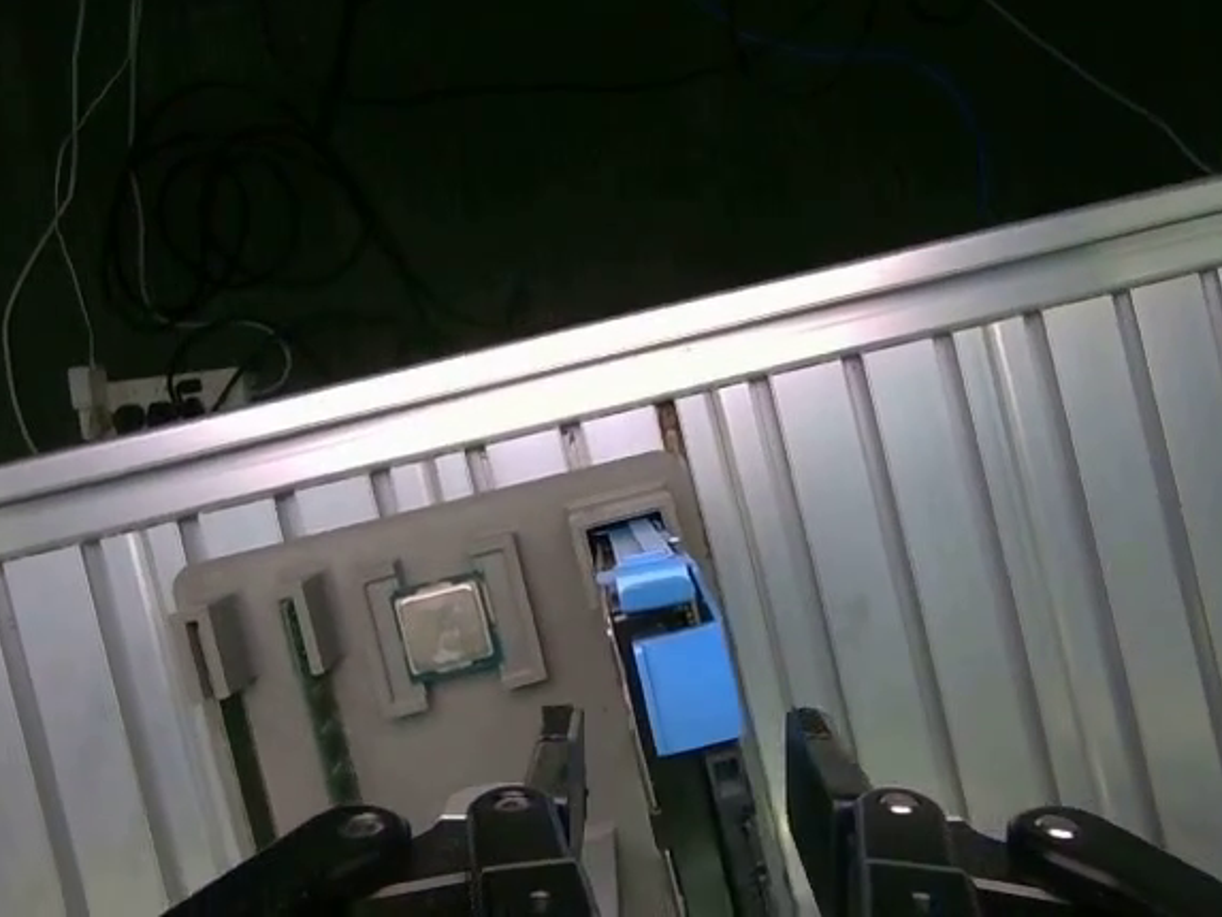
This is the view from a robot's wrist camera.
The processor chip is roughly 0.03 metres across.
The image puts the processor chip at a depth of 0.32 metres.
